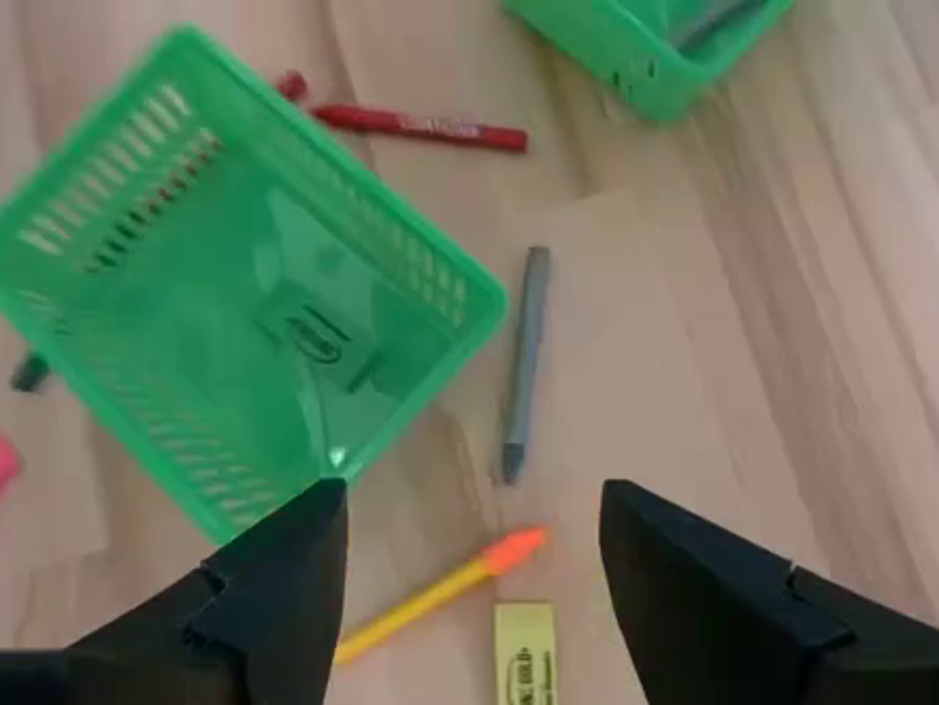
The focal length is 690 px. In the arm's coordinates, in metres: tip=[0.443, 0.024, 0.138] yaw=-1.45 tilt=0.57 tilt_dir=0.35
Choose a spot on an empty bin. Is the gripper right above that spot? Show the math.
Empty bin: at (235, 320)
Where the gripper would land: (502, 519)
Offset right in the image ≈ -0.102 m
Offset up in the image ≈ 0.077 m
Image right, in the arm's axes = (cos(yaw), sin(yaw)) = (cos(-1.45), sin(-1.45)) = (0.121, -0.993)
Image up, in the arm's axes = (-sin(yaw), cos(yaw)) = (0.993, 0.121)
Move = offset right × image right + offset up × image up = -0.102 × (0.121, -0.993) + 0.077 × (0.993, 0.121) = (0.064, 0.111) m
New position = tip + move = (0.443, 0.024) + (0.064, 0.111) = (0.507, 0.135) m
Distance to move = √(0.064² + 0.111²) = 0.128 m
Lined up (within 0.02 m)? 0.128 ≥ 0.02, so no
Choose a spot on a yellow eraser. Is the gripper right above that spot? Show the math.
Yellow eraser: at (524, 680)
Where the gripper would land: (502, 519)
Offset right in the image ≈ 0.007 m
Offset up in the image ≈ -0.053 m
Image right, in the arm's axes = (cos(yaw), sin(yaw)) = (cos(-1.45), sin(-1.45)) = (0.121, -0.993)
Image up, in the arm's axes = (-sin(yaw), cos(yaw)) = (0.993, 0.121)
Move = offset right × image right + offset up × image up = 0.007 × (0.121, -0.993) + (-0.053) × (0.993, 0.121) = (-0.052, -0.013) m
New position = tip + move = (0.443, 0.024) + (-0.052, -0.013) = (0.391, 0.011) m
Distance to move = √((-0.052)² + (-0.013)²) = 0.054 m
Lined up (within 0.02 m)? 0.054 ≥ 0.02, so no
